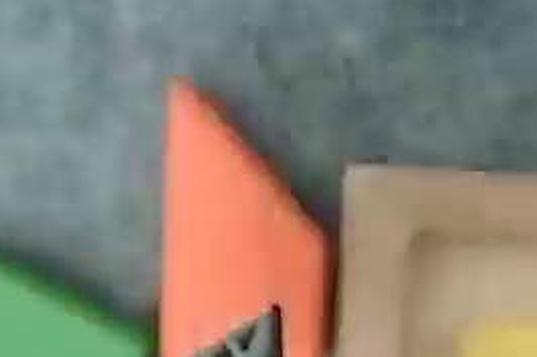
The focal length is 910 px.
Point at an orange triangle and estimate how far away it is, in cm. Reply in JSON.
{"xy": [247, 251], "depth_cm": 14.0}
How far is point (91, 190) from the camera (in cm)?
14.8
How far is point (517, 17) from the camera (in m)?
0.15
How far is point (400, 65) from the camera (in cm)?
15.0
